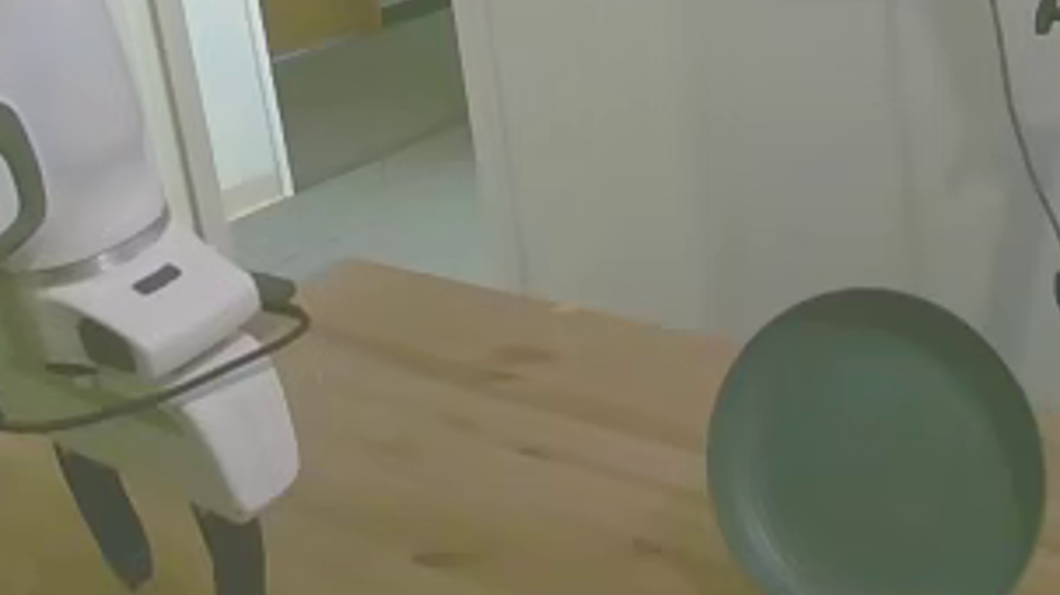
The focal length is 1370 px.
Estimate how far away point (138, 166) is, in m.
0.611
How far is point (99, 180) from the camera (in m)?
0.590
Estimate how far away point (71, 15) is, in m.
0.573
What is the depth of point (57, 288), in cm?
59.0
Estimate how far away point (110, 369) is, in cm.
58.7
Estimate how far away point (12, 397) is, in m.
0.696
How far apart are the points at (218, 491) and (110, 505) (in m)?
0.143
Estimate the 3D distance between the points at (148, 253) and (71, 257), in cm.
3.4
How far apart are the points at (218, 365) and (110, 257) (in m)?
0.067
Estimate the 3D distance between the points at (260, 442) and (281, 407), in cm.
1.8
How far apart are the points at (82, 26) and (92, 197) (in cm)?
7.4
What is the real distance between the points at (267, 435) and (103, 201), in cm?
12.5
